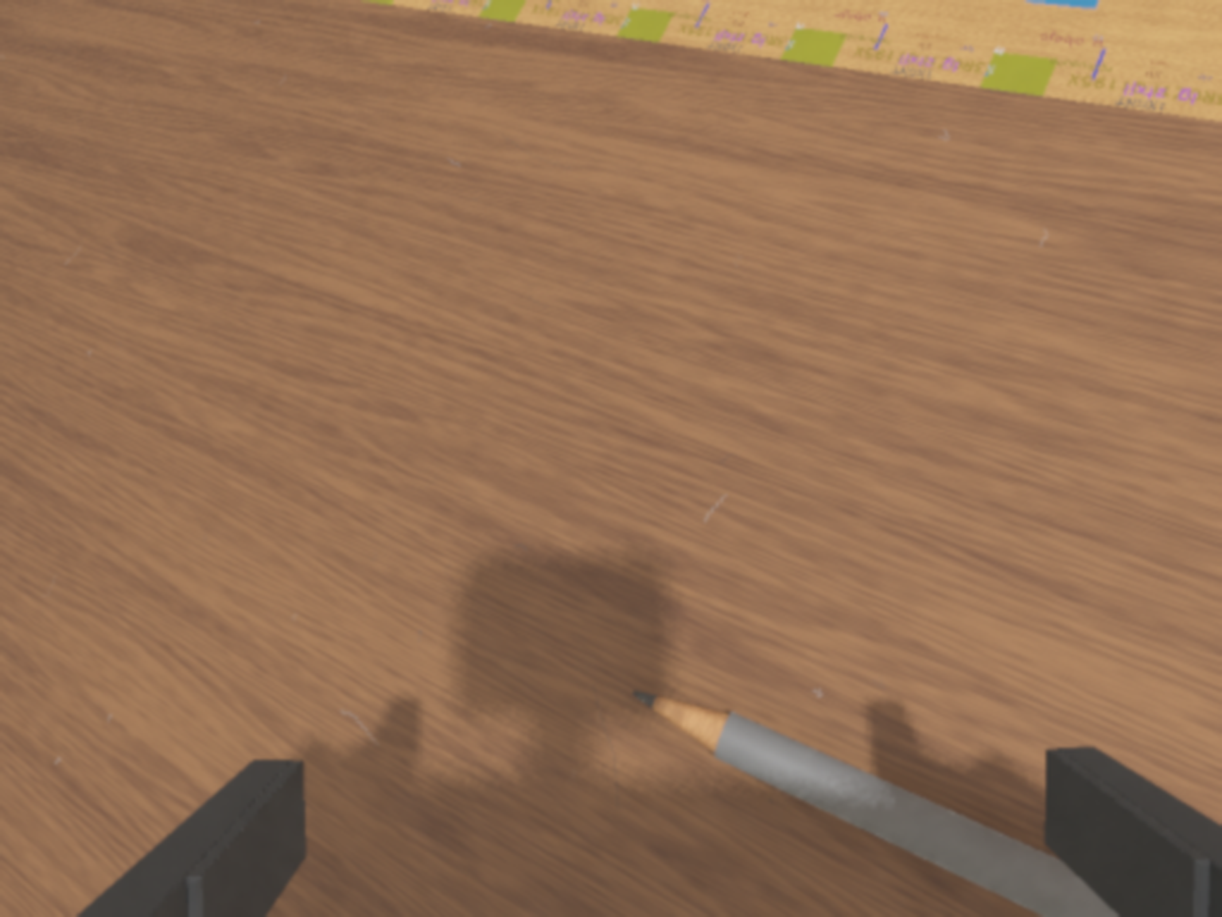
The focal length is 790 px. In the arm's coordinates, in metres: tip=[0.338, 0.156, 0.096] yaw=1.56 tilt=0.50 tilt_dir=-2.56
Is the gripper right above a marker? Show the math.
Marker: pixel (889, 810)
Spot straight below the gripper: (757, 777)
Error right in the picture ≈ 0.032 m
Error up in the picture ≈ -0.007 m
Picture right, in the arm's axes = (cos(yaw), sin(yaw)) = (cos(1.56), sin(1.56)) = (0.011, 1.000)
Picture up, in the arm's axes = (-sin(yaw), cos(yaw)) = (-1.000, 0.011)
Move = error right × picture right + error up × picture up = 0.032 × (0.011, 1.000) + (-0.007) × (-1.000, 0.011) = (0.007, 0.032) m
New position = tip + move = (0.338, 0.156) + (0.007, 0.032) = (0.345, 0.188) m
Length of the move = √(0.007² + 0.032²) = 0.033 m
Lined up (within 0.02 m)? 0.033 ≥ 0.02, so no
